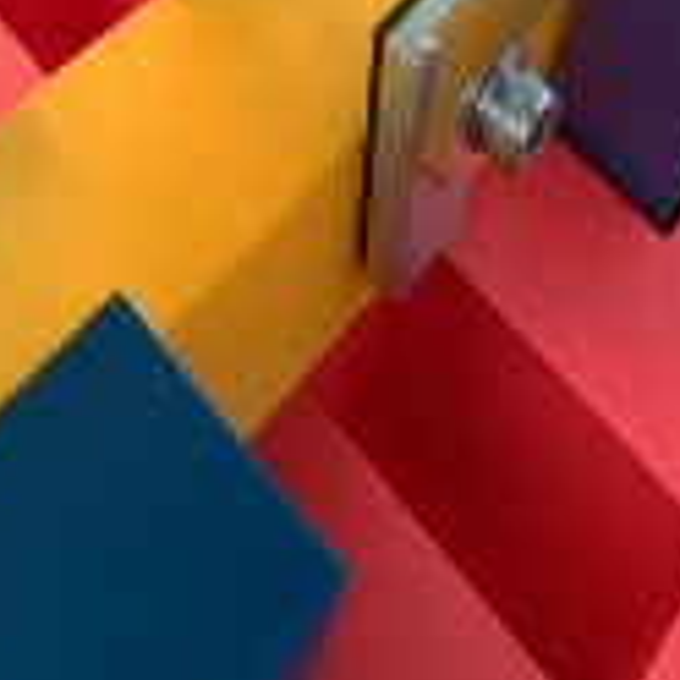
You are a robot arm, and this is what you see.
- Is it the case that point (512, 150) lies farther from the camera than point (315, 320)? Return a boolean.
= False
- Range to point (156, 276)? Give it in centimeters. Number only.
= 11
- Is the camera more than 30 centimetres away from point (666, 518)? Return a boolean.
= False
